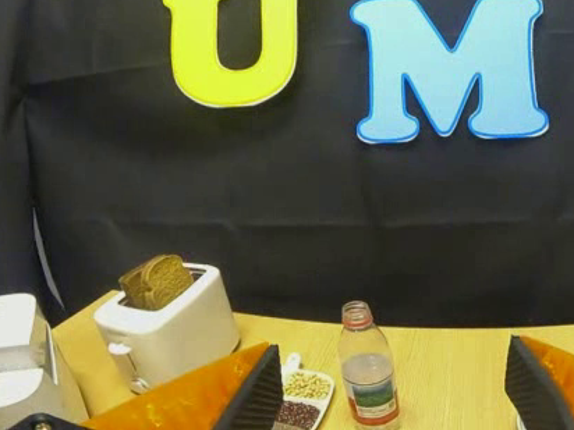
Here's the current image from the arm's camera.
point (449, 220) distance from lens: 30 inches
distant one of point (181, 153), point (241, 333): Point (181, 153)
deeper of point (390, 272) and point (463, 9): Point (390, 272)
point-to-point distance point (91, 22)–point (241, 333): 33 inches
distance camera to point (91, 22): 35 inches
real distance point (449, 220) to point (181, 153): 22 inches
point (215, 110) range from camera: 34 inches
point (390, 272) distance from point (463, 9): 22 inches
